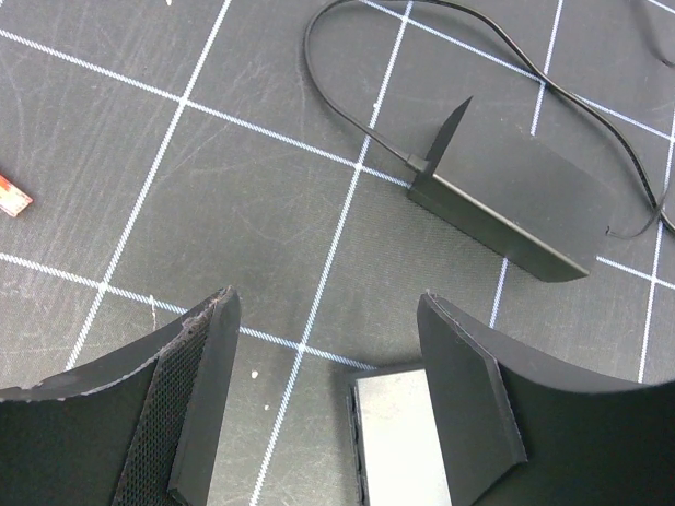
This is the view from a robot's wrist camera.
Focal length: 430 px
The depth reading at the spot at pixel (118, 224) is 21.7 centimeters.
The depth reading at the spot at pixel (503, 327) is 25.4 centimeters.
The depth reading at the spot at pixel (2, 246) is 20.4 centimeters.
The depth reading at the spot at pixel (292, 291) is 23.0 centimeters.
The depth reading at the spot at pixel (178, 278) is 21.9 centimeters.
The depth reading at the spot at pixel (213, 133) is 23.6 centimeters.
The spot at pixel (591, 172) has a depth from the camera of 28.7 centimeters.
